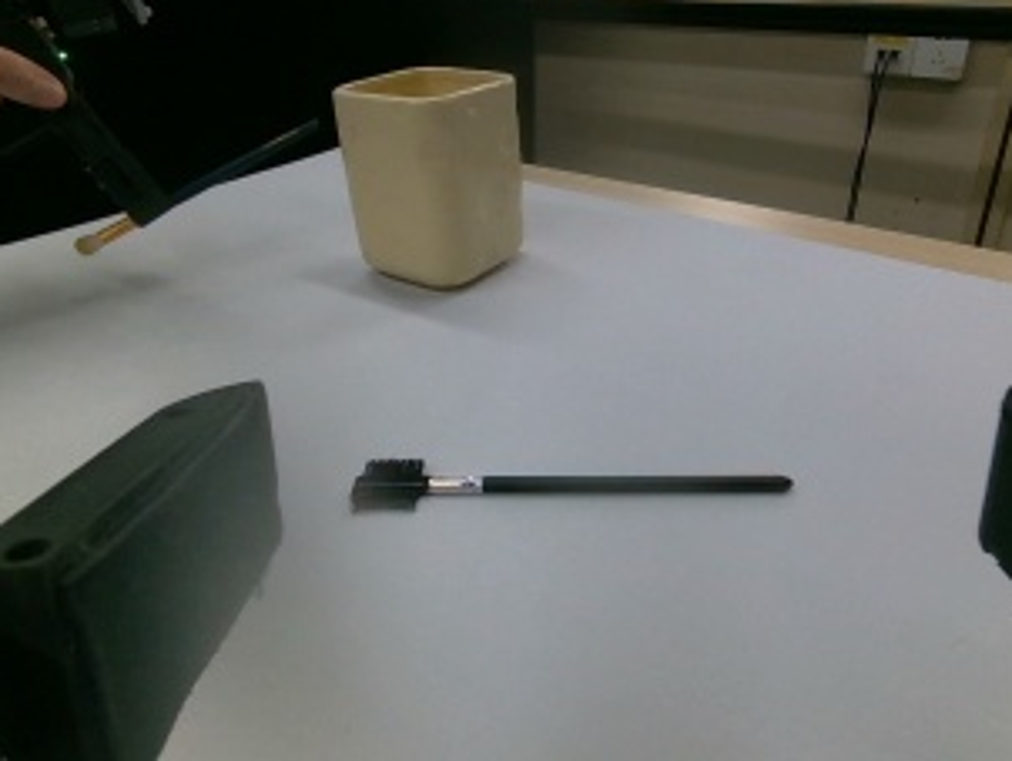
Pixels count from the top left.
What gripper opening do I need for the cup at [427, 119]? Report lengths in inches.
approximately 3.8 in

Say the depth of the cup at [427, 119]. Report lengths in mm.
approximately 369 mm

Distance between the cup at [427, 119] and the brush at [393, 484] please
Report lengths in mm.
approximately 194 mm

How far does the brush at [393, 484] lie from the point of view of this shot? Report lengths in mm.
approximately 273 mm

